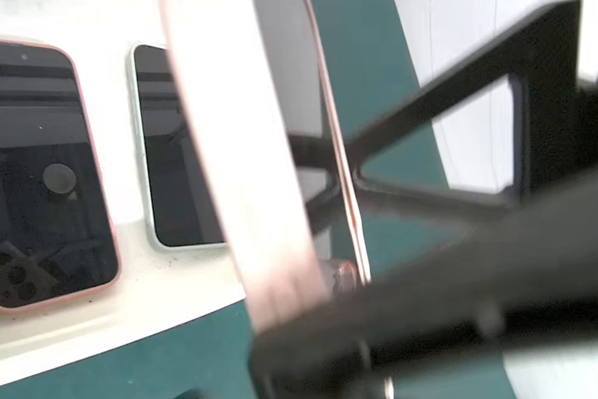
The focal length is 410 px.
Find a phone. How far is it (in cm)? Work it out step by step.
Pixel: (39, 220)
Endpoints: (0, 41), (56, 300)
Span in the image = √((56 - 0)² + (300 - 41)²) = 265 px
True span ≈ 14.8 cm
Depth = focal length · true span / span in the image = 410 · 14.8 / 265 = 22.9 cm
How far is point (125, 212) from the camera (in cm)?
27.8
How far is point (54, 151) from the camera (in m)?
0.249
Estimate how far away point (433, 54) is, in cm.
61.6
